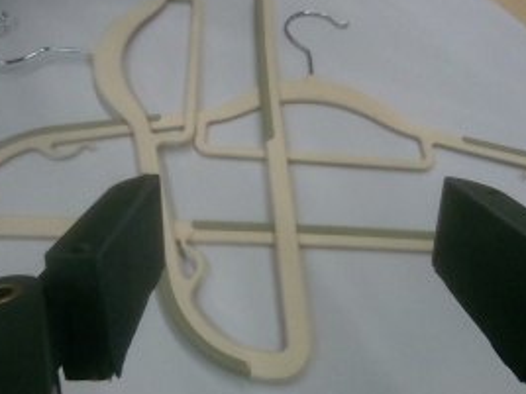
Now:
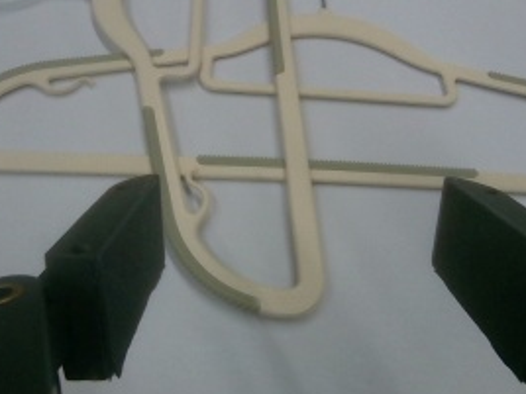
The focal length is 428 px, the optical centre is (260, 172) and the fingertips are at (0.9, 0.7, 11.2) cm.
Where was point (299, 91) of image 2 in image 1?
[288, 155]
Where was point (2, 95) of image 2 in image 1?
[7, 159]
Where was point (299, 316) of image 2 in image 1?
[288, 380]
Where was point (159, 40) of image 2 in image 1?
[157, 105]
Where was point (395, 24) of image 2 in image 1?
[377, 89]
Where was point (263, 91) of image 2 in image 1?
[255, 155]
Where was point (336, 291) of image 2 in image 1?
[323, 355]
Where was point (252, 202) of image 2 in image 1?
[243, 266]
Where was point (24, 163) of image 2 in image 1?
[27, 228]
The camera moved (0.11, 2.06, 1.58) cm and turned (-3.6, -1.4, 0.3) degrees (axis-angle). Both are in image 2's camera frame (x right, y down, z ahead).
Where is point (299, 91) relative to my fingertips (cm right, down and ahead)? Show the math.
Match in image 1: (288, 155)
Lens distortion: small
With the camera's turn undone = (288, 155) rotated by (3.6, 1.4, -0.3) degrees = (299, 128)
Disparity in y = 128 - 91 = 37 px
Pixels from centre = 128 - 172 = -44 px
Depth = (focal length · move down - pixels from centre · move ahead) / disparity = (428 · 2.06 - (-44) · 1.58) / 37 = (881.68 - (-69.52)) / 37 = 951.2 / 37 = 25.7 cm
Right of the camera = (x - centre x) · depth / focal length = (299 - 260) · 25.7 / 428 = 2.3 cm
Down from the camera = (y - centre y) · depth / focal length = (91 - 172) · 25.7 / 428 = -4.9 cm
From the fingertips = (right, down, depth) - fingertips = (2.3, -4.9, 25.7) - (0.9, 0.7, 11.2) = (1.4, -5.6, 14.5) cm
Is that point where the fingertips would close? no
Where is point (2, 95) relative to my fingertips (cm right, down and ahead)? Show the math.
Match in image 1: (7, 159)
Lens distortion: small
With the camera's turn undone = (7, 159) rotated by (3.6, 1.4, -0.3) degrees = (20, 134)
Disparity in y = 134 - 95 = 39 px
Pixels from centre = 134 - 172 = -38 px
Depth = (focal length · move down - pixels from centre · move ahead) / disparity = (428 · 2.06 - (-38) · 1.58) / 39 = (881.68 - (-60.04)) / 39 = 941.72 / 39 = 24.1 cm
Right of the camera = (x - centre x) · depth / focal length = (2 - 260) · 24.1 / 428 = -14.5 cm
Down from the camera = (y - centre y) · depth / focal length = (95 - 172) · 24.1 / 428 = -4.3 cm
From the fingertips = (right, down, depth) - fingertips = (-14.5, -4.3, 24.1) - (0.9, 0.7, 11.2) = (-15.4, -5.0, 12.9) cm
Is that point where the fingertips would close? no
